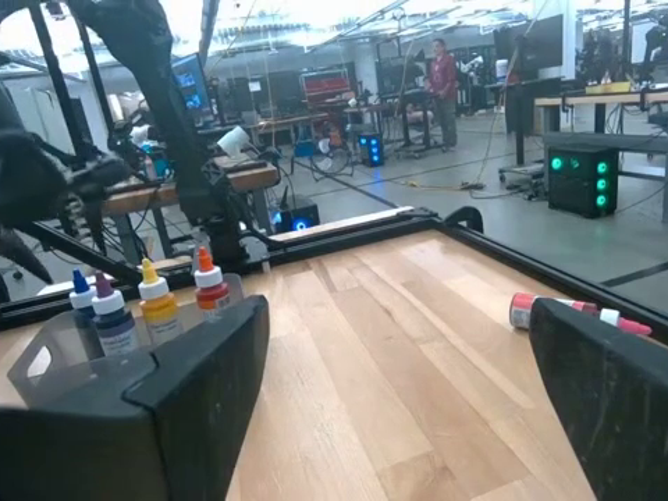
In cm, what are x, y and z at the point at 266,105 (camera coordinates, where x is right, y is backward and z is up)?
(-65.6, -445.0, 143.0)

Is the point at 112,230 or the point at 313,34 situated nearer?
the point at 112,230

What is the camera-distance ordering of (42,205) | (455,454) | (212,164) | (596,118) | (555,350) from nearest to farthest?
(555,350)
(455,454)
(42,205)
(212,164)
(596,118)

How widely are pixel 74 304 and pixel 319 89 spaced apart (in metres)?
4.41

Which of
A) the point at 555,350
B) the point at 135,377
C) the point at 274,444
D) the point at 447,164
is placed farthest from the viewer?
the point at 447,164

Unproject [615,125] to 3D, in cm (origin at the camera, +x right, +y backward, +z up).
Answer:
(242.3, -370.9, 107.0)

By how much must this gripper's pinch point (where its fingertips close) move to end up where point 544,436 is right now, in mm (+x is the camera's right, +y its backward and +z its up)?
(137, -209, -117)

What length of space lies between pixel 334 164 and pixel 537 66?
7.426 feet

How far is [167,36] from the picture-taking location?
59.0 centimetres

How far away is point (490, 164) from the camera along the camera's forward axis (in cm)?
415.0

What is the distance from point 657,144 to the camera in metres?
2.76

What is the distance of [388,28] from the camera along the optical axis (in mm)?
4489

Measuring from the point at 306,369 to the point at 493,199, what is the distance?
360.0cm

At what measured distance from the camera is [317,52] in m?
4.47

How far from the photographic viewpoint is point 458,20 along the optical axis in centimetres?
442.9

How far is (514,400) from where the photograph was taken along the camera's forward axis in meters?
0.36

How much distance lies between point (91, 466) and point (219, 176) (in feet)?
2.24

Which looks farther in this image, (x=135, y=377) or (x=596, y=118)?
(x=596, y=118)

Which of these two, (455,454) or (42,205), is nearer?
(455,454)

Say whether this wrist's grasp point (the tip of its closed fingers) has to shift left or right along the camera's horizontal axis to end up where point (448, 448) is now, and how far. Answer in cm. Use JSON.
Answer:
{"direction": "right", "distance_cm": 6.8}

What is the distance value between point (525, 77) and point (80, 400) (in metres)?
3.85

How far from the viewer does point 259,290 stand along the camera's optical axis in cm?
67.7

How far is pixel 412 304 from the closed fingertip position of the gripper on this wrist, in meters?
0.45

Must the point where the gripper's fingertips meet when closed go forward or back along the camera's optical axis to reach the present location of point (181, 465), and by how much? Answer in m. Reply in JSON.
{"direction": "back", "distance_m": 0.041}

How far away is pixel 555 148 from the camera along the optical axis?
124.24 inches

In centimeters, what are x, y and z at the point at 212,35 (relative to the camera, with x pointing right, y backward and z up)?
(-110.7, -414.9, 196.8)

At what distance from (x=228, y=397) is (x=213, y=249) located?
683mm
